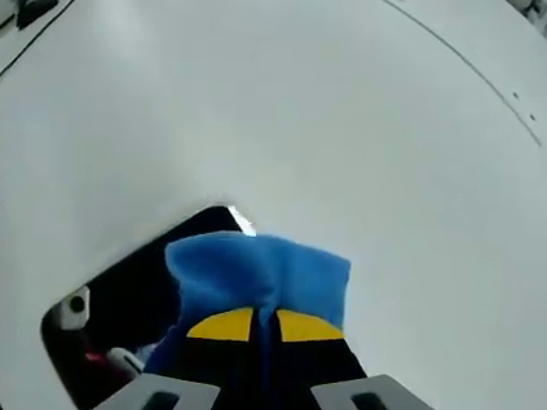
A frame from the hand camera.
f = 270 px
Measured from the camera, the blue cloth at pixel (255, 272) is 13cm away.
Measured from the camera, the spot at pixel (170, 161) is 17cm away.
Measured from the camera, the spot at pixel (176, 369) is 7cm away.
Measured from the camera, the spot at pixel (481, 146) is 19cm away.
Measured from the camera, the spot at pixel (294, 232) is 16cm away.
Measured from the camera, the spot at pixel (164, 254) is 14cm away.
